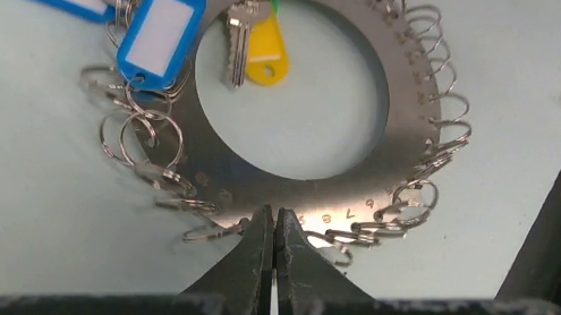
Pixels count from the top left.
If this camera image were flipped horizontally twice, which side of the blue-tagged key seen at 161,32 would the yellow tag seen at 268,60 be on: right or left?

right

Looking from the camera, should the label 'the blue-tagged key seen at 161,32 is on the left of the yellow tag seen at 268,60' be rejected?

no

